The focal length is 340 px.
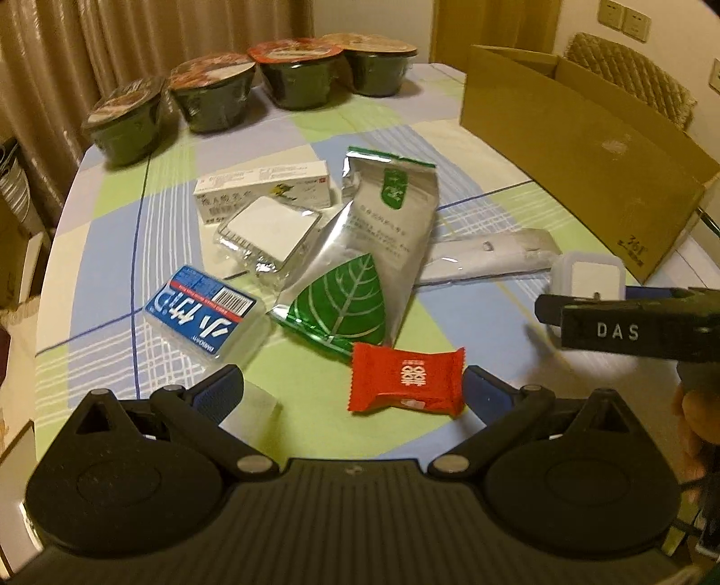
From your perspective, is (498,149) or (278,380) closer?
(278,380)

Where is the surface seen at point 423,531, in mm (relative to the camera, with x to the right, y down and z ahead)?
(11, 39, 44)

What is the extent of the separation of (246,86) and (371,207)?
1.053ft

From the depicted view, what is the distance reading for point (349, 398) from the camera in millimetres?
192

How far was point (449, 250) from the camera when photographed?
0.882 feet

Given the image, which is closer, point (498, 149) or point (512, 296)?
point (512, 296)

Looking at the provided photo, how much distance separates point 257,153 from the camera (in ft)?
1.267

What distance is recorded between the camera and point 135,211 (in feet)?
1.068

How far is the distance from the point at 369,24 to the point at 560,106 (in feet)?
3.248

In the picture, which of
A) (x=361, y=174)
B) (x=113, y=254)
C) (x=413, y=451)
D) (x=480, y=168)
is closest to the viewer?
(x=413, y=451)

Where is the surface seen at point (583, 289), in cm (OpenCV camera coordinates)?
(16.0, -0.2, 19.7)

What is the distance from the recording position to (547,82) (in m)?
0.266

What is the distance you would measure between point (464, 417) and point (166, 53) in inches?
63.85

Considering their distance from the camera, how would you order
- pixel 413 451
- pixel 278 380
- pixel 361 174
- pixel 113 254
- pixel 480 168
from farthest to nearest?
pixel 480 168
pixel 113 254
pixel 361 174
pixel 278 380
pixel 413 451

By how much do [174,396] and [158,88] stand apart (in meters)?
0.494

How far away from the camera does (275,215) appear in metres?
0.259

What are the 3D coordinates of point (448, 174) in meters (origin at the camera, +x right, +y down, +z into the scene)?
(0.107, -0.134, 0.357)

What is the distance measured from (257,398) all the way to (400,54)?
1.661 feet

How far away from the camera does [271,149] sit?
39.2cm

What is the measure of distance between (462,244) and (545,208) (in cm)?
14.7

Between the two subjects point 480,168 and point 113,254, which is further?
point 480,168

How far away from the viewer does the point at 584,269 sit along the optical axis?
7.88 inches

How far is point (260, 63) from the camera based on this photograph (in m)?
0.396
